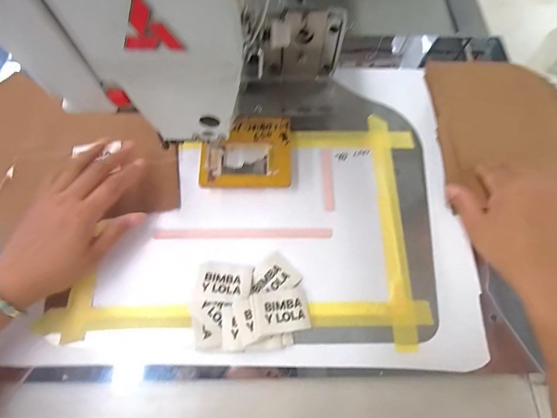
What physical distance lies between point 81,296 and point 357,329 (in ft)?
0.943

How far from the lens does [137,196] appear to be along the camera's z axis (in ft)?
1.151

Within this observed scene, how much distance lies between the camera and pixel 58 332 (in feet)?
1.000

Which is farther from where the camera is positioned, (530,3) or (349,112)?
(530,3)

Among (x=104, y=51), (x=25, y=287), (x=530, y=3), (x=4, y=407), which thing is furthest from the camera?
(x=530, y=3)

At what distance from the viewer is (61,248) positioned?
0.286 metres

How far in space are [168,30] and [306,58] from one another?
0.211m

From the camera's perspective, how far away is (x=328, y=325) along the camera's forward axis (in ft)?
1.028

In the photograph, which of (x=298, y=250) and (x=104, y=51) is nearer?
(x=104, y=51)

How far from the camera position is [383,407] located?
298 mm

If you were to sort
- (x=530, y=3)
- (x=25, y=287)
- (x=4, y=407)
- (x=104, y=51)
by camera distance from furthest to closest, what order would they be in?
(x=530, y=3)
(x=4, y=407)
(x=25, y=287)
(x=104, y=51)

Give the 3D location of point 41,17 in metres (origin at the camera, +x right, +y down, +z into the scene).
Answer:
(-0.141, -0.114, 0.180)

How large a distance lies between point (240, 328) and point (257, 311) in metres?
0.023

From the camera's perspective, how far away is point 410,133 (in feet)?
1.303

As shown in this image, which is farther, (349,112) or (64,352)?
(349,112)

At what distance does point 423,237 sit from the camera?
345mm

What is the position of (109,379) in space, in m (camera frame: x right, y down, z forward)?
(-0.167, 0.169, 0.300)

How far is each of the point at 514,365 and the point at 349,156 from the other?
0.939 ft

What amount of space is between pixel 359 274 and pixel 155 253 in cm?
22.7

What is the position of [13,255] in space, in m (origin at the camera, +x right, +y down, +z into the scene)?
(-0.235, 0.042, 0.270)

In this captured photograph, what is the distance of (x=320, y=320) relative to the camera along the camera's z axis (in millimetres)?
314

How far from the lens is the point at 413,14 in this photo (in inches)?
17.93

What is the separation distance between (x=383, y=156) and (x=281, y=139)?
131 millimetres
